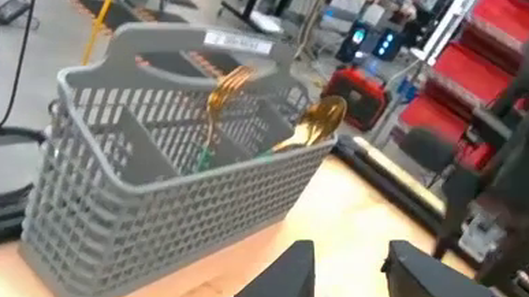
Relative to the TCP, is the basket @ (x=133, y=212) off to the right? no
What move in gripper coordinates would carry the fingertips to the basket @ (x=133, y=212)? 135 millimeters to the left, 66 millimeters down, 181 millimeters forward
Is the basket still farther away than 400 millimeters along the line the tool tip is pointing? no
